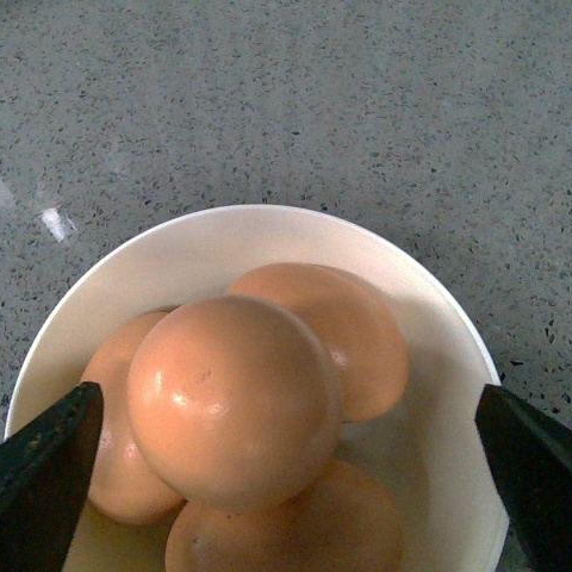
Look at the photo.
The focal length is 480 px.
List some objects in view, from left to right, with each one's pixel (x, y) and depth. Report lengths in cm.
- brown egg: [123, 486], 11.4 cm
- brown egg: [234, 402], 7.9 cm
- brown egg: [346, 520], 10.4 cm
- brown egg: [361, 335], 12.4 cm
- white bowl: [477, 385], 11.3 cm

